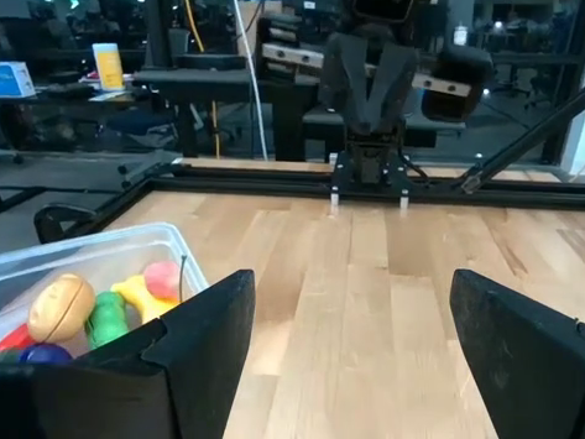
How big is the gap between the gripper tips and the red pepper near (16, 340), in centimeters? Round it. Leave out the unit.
30
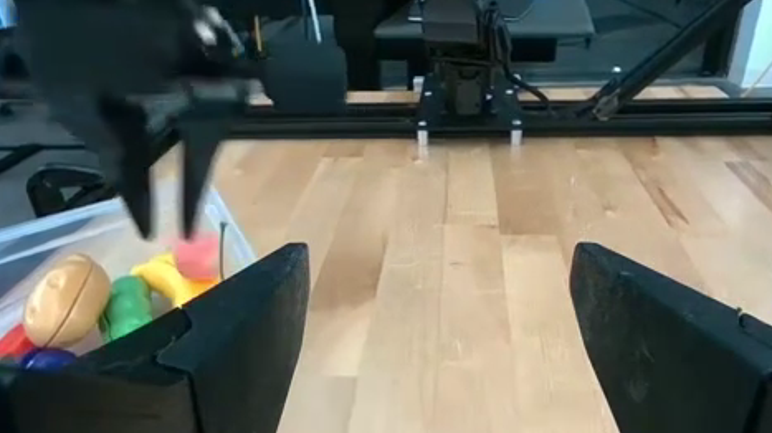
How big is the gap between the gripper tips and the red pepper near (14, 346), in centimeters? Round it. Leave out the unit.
30
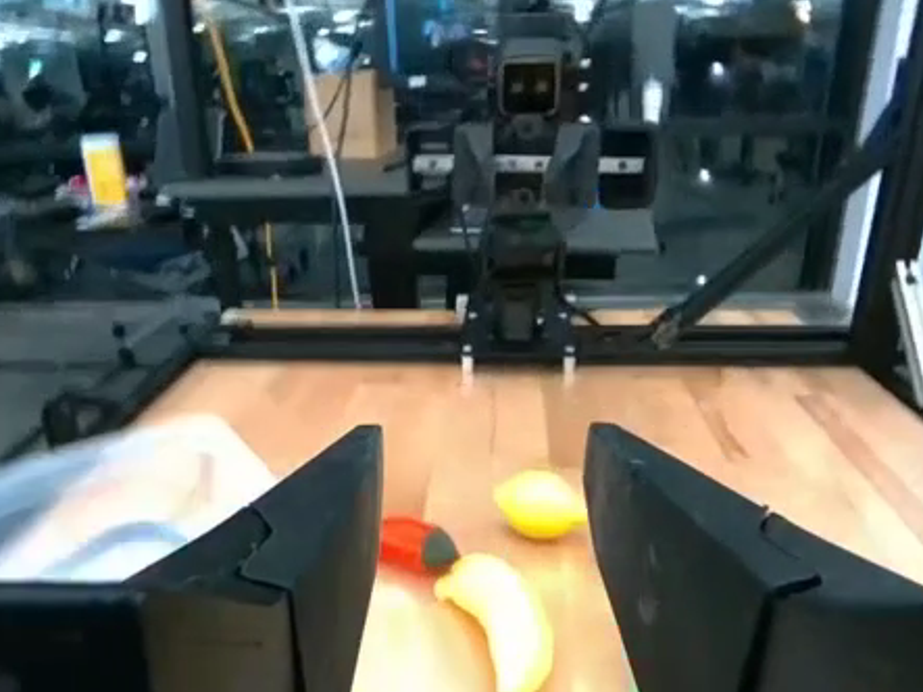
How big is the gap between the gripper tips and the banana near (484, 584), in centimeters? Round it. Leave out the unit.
29
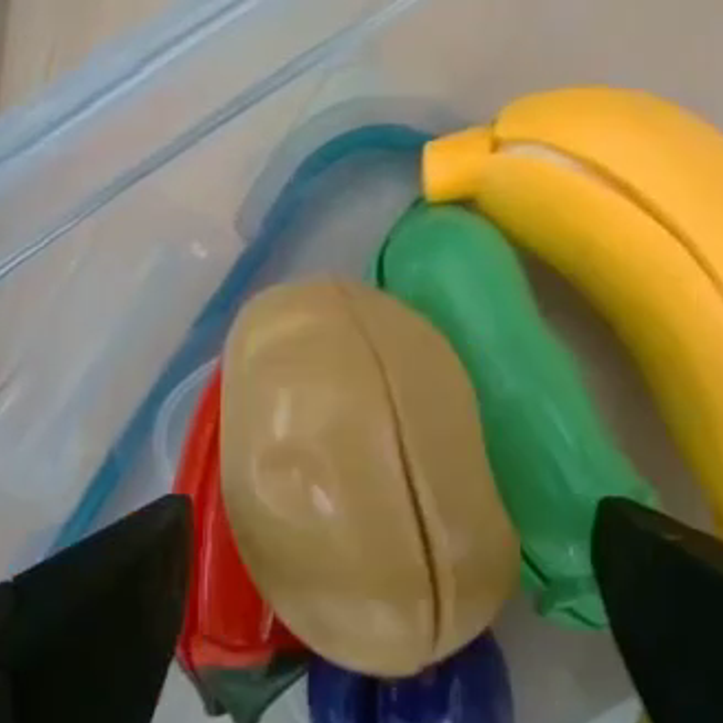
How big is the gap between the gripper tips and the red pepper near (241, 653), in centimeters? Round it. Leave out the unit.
4
